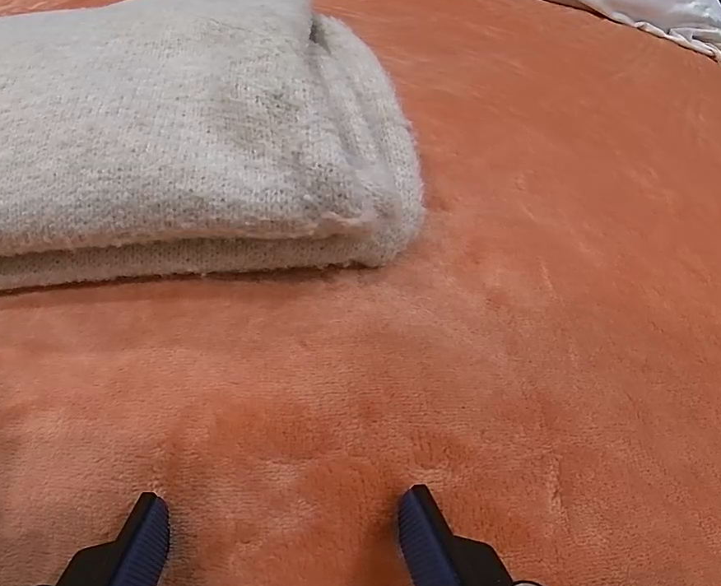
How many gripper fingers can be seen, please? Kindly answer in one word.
Two

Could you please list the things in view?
Folded knitted item, plush orange fabric, white cloth, two gripper fingers

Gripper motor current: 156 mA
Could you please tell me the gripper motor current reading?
156 mA

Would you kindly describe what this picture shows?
A pale knitted item lies folded on a soft orange surface, with the tips of a gripper at the bottom edge and a bit of white fabric in the top right corner.

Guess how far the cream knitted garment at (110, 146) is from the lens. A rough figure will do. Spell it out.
one hundred fifty millimetres

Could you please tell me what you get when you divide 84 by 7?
Dividing 84 by 7 gives 12.

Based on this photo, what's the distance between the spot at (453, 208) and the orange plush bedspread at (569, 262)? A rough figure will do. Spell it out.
fifty-four millimetres

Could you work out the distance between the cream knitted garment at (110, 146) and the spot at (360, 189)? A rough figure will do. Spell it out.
eighty-three millimetres

